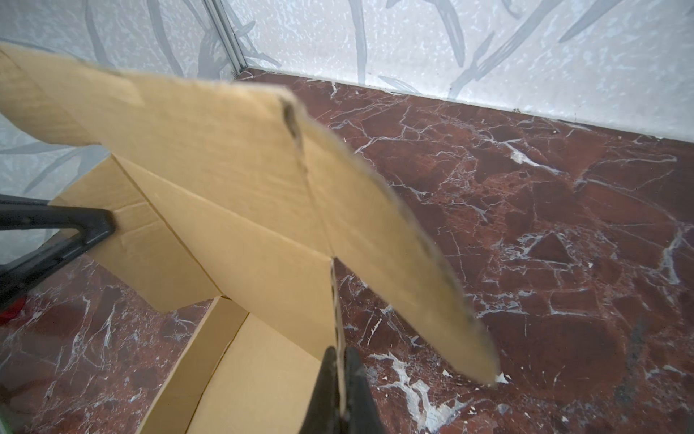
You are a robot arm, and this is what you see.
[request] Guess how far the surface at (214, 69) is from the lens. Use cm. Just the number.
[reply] 67.9
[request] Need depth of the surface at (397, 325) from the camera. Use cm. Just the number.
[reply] 27.9
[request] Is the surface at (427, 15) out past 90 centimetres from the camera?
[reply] nope
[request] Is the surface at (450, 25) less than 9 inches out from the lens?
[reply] nope
